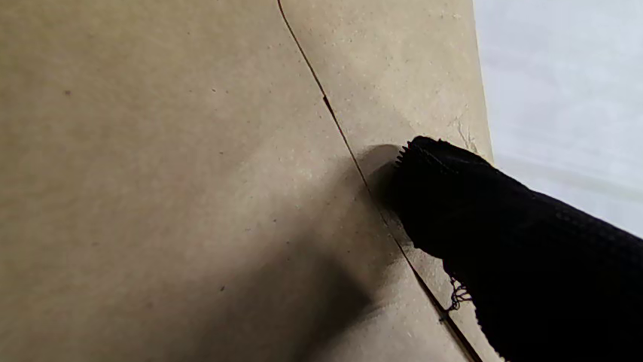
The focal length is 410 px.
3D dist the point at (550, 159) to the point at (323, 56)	19.5 inches
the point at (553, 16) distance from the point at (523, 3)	1.7 inches
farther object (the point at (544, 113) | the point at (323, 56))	The point at (544, 113)
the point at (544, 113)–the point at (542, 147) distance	1.8 inches
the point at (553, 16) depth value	20.1 inches
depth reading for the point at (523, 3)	20.1 inches
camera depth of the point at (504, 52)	20.2 inches
